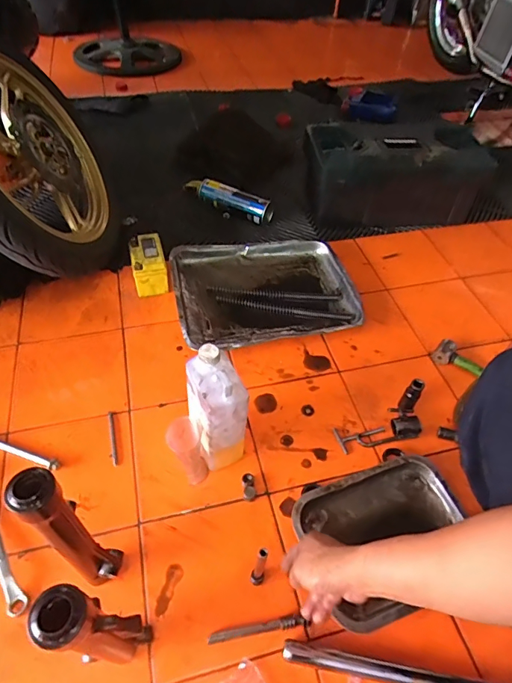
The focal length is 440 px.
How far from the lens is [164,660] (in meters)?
0.54

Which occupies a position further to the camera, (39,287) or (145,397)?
(39,287)

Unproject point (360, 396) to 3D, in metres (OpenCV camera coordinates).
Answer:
(0.197, 0.103, 0.817)

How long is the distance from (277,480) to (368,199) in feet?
2.40

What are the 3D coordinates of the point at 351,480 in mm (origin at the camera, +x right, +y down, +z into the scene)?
(149, 215, 676)

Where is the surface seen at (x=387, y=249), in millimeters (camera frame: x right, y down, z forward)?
(332, -232, 1096)

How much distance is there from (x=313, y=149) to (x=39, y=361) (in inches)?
32.67

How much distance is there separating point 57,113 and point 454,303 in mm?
1026

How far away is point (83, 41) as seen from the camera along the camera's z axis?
2211 mm

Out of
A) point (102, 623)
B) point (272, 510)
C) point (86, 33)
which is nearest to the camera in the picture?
point (102, 623)

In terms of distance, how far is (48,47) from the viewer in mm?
2246

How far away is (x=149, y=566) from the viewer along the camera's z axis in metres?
0.62

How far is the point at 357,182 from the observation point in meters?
1.04

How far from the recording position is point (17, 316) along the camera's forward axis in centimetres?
90.9

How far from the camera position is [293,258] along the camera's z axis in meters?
1.04

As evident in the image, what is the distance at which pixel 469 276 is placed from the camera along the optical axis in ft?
3.48

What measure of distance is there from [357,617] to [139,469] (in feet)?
1.26

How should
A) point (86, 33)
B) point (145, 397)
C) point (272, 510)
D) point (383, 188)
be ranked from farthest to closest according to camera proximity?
point (86, 33)
point (383, 188)
point (145, 397)
point (272, 510)

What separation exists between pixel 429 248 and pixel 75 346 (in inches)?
34.17

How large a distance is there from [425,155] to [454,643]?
999 mm

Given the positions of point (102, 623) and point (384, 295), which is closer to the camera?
point (102, 623)

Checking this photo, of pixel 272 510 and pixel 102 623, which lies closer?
pixel 102 623

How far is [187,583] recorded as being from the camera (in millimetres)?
604
